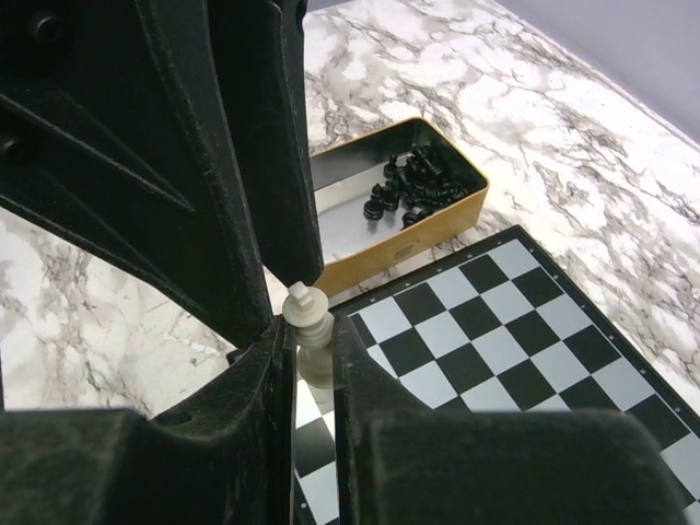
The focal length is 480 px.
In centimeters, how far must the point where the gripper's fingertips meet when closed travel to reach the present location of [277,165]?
5.0

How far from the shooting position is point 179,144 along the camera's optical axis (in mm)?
100

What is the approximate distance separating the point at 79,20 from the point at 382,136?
393 millimetres

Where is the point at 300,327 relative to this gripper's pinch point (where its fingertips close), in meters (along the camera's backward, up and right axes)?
(0.019, 0.002, -0.003)

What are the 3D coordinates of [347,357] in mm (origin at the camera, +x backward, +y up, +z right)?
(-105, -21, -1)

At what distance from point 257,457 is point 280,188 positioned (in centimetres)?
8.6

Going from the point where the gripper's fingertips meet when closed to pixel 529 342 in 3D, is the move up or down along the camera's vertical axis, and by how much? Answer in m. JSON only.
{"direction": "down", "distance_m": 0.042}

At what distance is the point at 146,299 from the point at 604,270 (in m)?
0.408

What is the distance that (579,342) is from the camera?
37.1cm

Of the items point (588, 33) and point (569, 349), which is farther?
point (588, 33)

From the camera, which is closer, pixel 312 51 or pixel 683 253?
pixel 683 253

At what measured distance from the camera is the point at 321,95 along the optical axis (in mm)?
576

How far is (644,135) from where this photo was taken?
1.757ft

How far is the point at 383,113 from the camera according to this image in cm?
55.7

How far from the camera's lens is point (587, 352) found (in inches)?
14.42

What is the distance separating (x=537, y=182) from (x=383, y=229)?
0.173m

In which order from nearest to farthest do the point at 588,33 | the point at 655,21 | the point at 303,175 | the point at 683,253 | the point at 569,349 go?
the point at 303,175 < the point at 569,349 < the point at 683,253 < the point at 655,21 < the point at 588,33

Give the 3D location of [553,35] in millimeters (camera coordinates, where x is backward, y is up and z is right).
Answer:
(-654, 309, 277)

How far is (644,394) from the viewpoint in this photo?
0.348 meters

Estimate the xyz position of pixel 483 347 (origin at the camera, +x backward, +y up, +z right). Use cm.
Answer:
(-36.9, -6.5, 10.3)

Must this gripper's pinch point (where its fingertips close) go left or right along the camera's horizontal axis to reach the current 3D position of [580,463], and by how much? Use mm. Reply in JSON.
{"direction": "right", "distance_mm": 27}

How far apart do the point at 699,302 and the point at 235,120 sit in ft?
1.433

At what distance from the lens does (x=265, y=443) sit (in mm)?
76

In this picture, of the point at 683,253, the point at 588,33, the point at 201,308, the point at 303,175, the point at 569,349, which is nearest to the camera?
the point at 201,308

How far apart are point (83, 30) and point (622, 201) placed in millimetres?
502

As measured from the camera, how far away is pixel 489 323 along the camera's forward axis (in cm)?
38.1

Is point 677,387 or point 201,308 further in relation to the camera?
point 677,387
